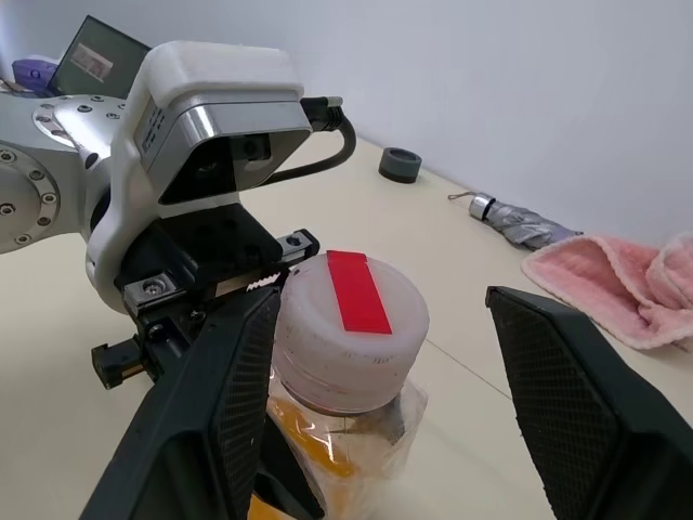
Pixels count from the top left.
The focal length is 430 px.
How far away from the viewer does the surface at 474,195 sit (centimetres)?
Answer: Depth: 62.9 centimetres.
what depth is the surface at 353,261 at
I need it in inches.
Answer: Around 5.6 inches.
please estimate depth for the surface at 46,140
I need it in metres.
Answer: Approximately 0.185 metres.
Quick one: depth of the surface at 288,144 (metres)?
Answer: Roughly 0.141 metres.
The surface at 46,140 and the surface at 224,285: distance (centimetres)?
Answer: Roughly 11.4 centimetres.
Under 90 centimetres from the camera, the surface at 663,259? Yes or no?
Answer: Yes.
